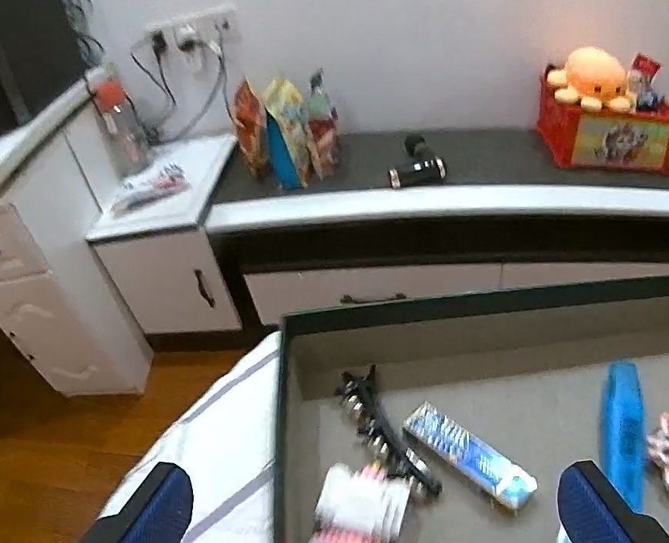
Q: Pick the nearer of the surface at (567,436) and the surface at (184,407).
A: The surface at (567,436)
Q: distance the surface at (184,407) and the surface at (197,329)
A: 20.7 cm
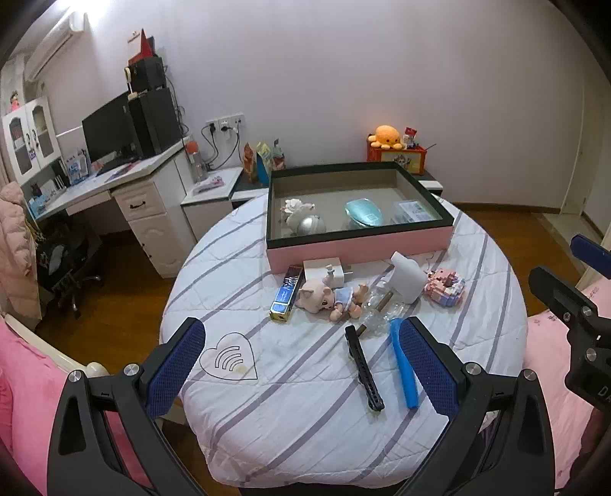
Q: Pick the nearer of the surface at (152,338) and the surface at (291,170).
A: The surface at (291,170)
Q: distance the surface at (440,403) and the surface at (152,338)
A: 135.1 cm
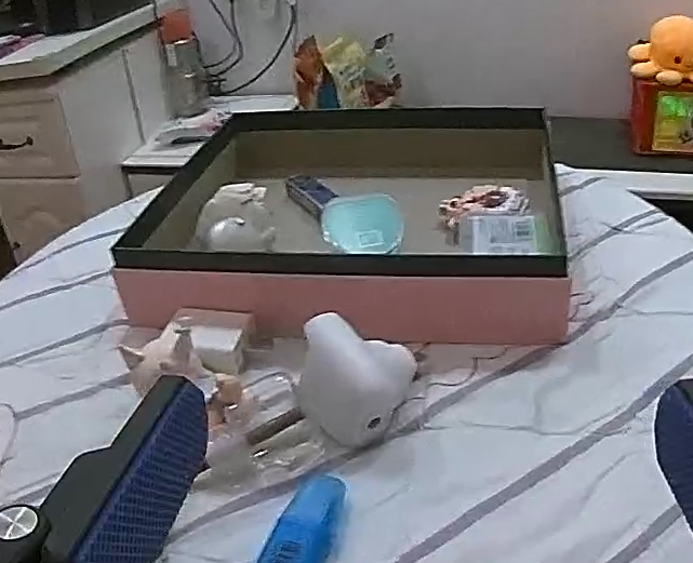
Q: Pick the nearer of the surface at (373,468) and the surface at (461,39).
A: The surface at (373,468)
Q: distance the surface at (438,170) and the surface at (461,39)
A: 99.3 cm
